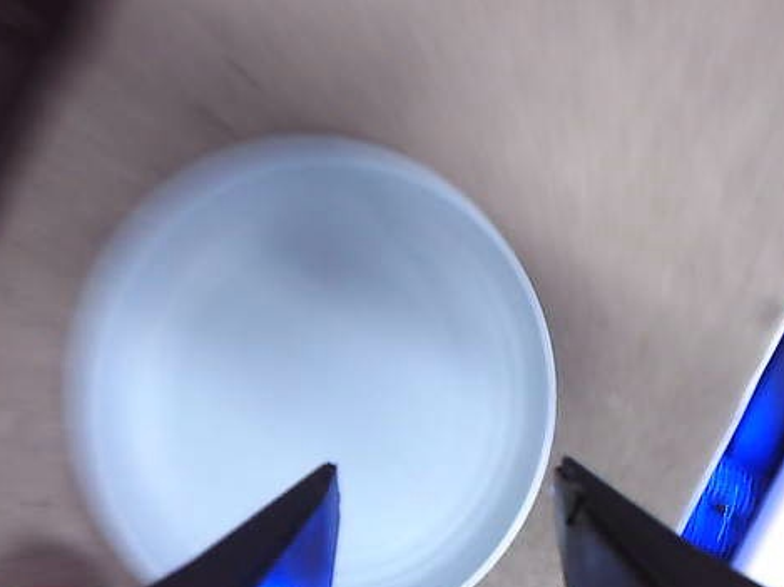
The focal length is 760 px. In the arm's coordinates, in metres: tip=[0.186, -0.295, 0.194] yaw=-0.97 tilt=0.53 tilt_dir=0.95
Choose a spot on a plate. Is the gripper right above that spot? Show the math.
Plate: pixel (310, 382)
Spot straight below the gripper: (541, 470)
Offset right in the image ≈ -0.096 m
Offset up in the image ≈ 0.037 m
Image right, in the arm's axes = (cos(yaw), sin(yaw)) = (cos(-0.97), sin(-0.97)) = (0.565, -0.825)
Image up, in the arm's axes = (-sin(yaw), cos(yaw)) = (0.825, 0.565)
Move = offset right * image right + offset up * image up = -0.096 * (0.565, -0.825) + 0.037 * (0.825, 0.565) = (-0.024, 0.100) m
New position = tip + move = (0.186, -0.295) + (-0.024, 0.100) = (0.162, -0.195) m
Length of the move = sqrt((-0.024)^2 + 0.100^2) = 0.103 m
Lined up (within 0.02 m)? 0.103 >= 0.02, so no
